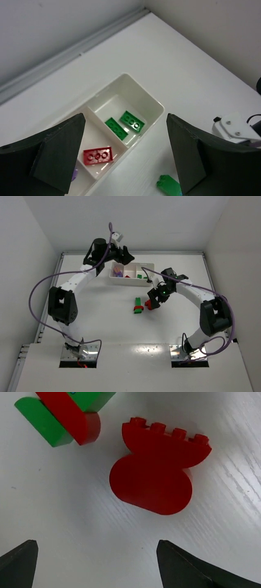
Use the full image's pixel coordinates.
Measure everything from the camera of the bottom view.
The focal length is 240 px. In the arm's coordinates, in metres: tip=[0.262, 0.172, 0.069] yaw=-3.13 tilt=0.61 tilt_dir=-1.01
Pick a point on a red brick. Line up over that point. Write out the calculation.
Red brick: at (157, 478)
Spot straight below the gripper: (128, 505)
Gap right in the picture ~ 0.028 m
Gap up in the picture ~ 0.034 m
Picture right, in the arm's axes = (cos(yaw), sin(yaw)) = (cos(-3.13), sin(-3.13)) = (-1.000, -0.012)
Picture up, in the arm's axes = (-sin(yaw), cos(yaw)) = (0.012, -1.000)
Move = gap right * picture right + gap up * picture up = 0.028 * (-1.000, -0.012) + 0.034 * (0.012, -1.000) = (-0.028, -0.034) m
New position = tip + move = (0.262, 0.172) + (-0.028, -0.034) = (0.234, 0.138) m
Distance to move = sqrt((-0.028)**2 + (-0.034)**2) = 0.044 m
Already lined up (within 0.02 m)? 0.044 >= 0.02, so no
